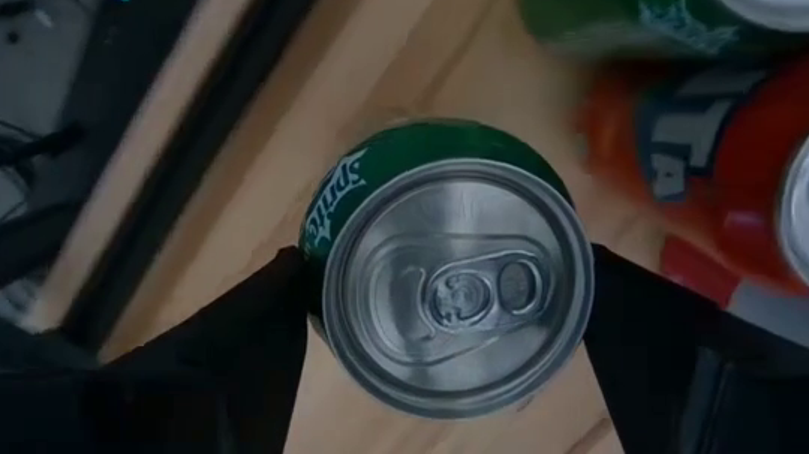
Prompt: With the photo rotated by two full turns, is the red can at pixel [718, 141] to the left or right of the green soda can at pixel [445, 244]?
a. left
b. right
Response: b. right

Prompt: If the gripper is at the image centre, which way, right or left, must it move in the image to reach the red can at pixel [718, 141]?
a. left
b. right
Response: b. right

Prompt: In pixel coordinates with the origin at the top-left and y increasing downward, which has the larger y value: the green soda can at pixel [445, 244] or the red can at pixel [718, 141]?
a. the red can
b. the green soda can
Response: b. the green soda can

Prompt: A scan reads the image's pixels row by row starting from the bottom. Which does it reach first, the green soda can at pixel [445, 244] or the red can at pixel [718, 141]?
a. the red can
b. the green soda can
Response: b. the green soda can

